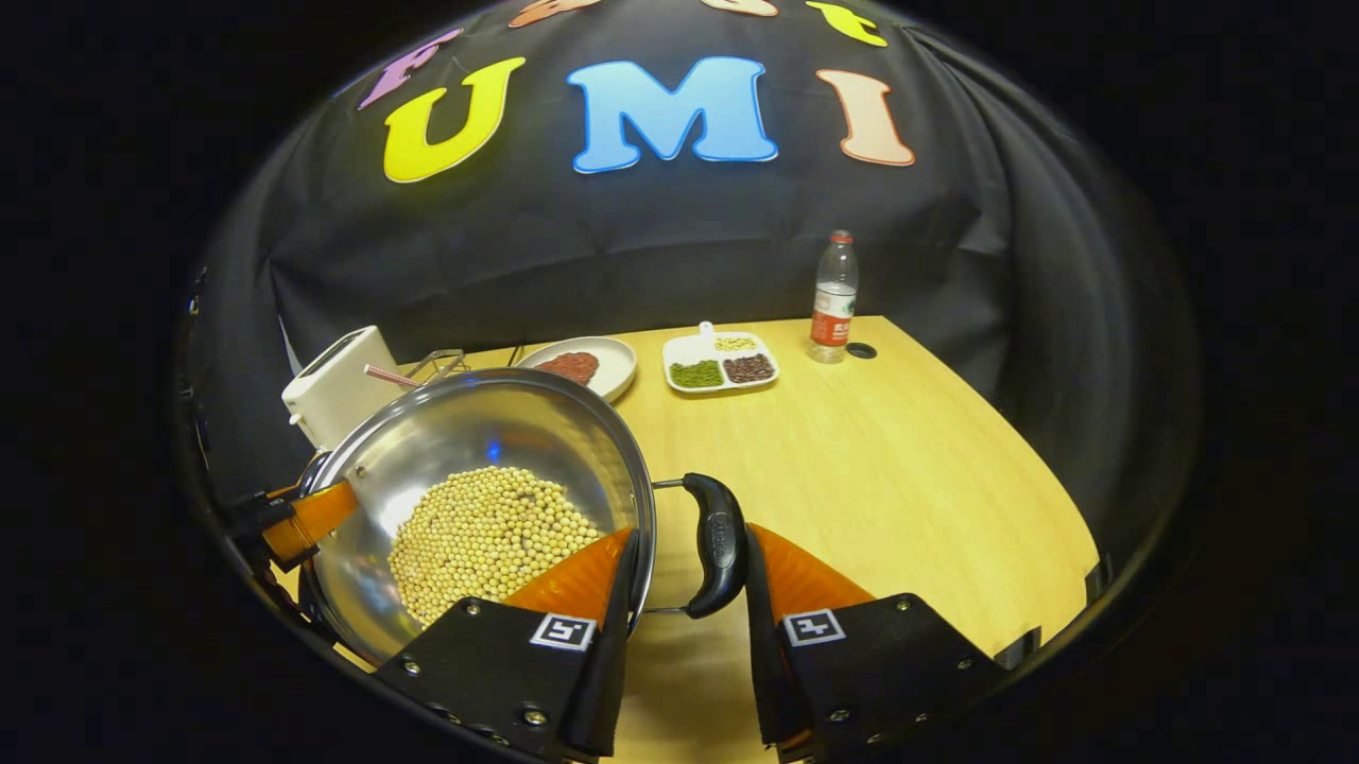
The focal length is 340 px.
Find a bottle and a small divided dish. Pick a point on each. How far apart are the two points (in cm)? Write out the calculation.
Bottle: at (837, 272), depth: about 41.6 cm
Small divided dish: at (686, 351), depth: about 53.5 cm
Offset across the image: about 24.1 cm
Depth offset = 53.5 - 41.6 = 11.9 cm
Distance = sqrt(offset across the image^2 + depth offset^2) = sqrt(24.1^2 + 11.9^2) = 26.9 cm
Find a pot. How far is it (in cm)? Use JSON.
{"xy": [506, 417], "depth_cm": 24.5}
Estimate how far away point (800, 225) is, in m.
0.523
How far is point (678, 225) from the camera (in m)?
0.526
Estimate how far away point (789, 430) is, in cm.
38.3
